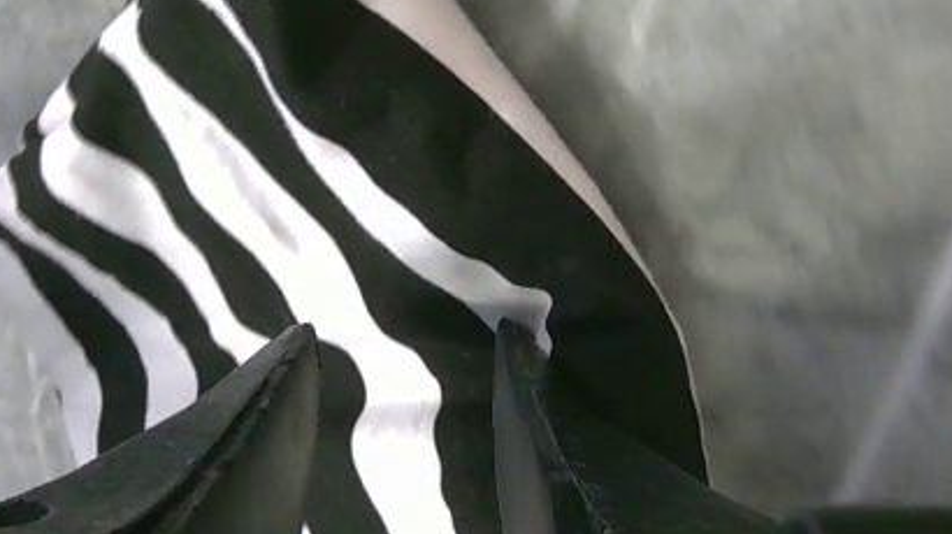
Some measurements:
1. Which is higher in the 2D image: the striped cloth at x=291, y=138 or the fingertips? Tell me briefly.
In the 2D image, the striped cloth at x=291, y=138 appears higher than the fingertips.
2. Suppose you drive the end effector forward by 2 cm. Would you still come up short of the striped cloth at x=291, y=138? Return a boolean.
true
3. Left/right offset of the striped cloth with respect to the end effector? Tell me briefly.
Around 2.1 cm to the left.
